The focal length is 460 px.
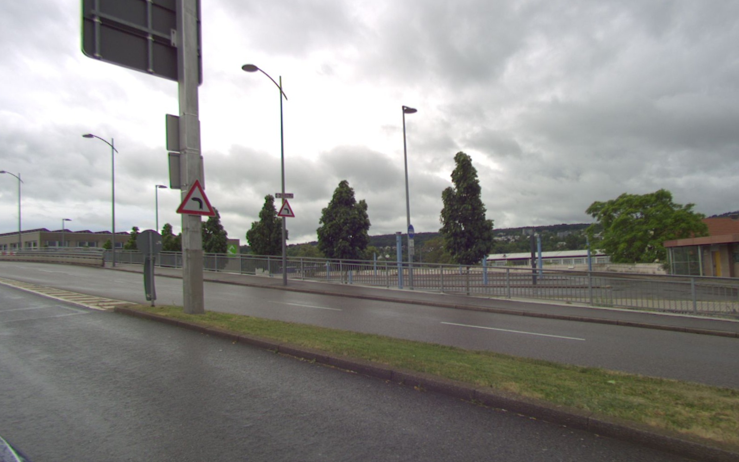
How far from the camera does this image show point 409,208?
19.1 metres

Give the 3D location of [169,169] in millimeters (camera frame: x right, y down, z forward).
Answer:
(-4057, -1210, 9537)

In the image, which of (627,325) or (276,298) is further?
(276,298)

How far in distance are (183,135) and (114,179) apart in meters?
26.6

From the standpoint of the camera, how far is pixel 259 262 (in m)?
23.7

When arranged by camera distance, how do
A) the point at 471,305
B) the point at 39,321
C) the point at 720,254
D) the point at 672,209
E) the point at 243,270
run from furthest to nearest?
the point at 672,209
the point at 720,254
the point at 243,270
the point at 471,305
the point at 39,321

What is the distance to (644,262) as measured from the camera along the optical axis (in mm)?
45636

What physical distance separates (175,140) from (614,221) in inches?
1850

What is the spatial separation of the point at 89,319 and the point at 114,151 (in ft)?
87.8

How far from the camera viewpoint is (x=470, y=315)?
11.9 meters

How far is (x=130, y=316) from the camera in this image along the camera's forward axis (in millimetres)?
9563

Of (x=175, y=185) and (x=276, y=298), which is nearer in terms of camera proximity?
(x=175, y=185)

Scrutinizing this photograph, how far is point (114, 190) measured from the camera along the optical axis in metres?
32.2

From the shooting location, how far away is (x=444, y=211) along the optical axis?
1631cm

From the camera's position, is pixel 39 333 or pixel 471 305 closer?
pixel 39 333

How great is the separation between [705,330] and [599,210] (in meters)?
47.7

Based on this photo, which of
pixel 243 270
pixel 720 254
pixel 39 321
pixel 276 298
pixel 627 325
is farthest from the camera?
pixel 720 254

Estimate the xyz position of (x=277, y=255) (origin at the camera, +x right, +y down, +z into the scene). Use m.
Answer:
(-4.79, 1.24, 24.42)

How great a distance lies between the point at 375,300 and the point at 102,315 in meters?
7.87

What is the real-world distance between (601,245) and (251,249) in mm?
38257

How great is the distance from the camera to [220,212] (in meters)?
9.80

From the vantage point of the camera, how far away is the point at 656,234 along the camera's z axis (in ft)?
157

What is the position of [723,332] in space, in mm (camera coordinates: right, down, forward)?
(7650, 2128, 9671)
